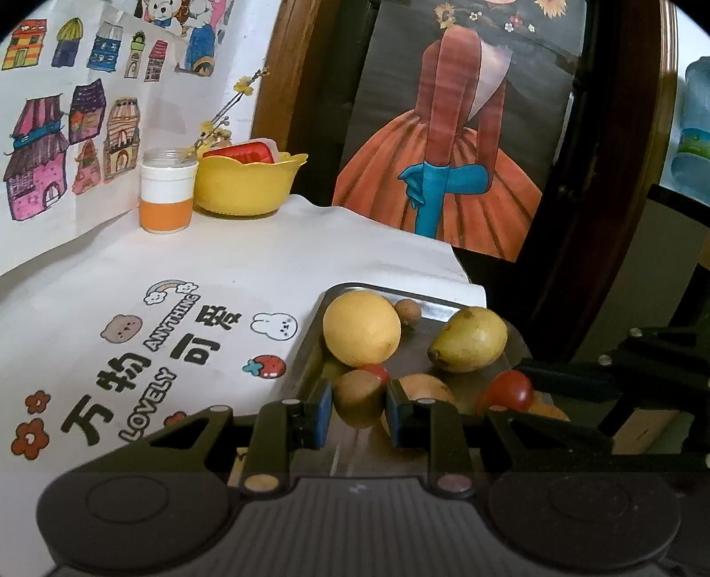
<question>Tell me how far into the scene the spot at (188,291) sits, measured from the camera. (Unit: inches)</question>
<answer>11.2 inches</answer>
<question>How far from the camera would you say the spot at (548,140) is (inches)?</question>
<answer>29.7 inches</answer>
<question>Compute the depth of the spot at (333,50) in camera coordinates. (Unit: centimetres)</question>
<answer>64.2 centimetres</answer>
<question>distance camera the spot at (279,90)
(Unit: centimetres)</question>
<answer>52.5 centimetres</answer>
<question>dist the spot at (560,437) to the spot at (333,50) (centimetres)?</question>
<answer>89.7 centimetres</answer>
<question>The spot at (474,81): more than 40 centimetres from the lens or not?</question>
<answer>yes</answer>
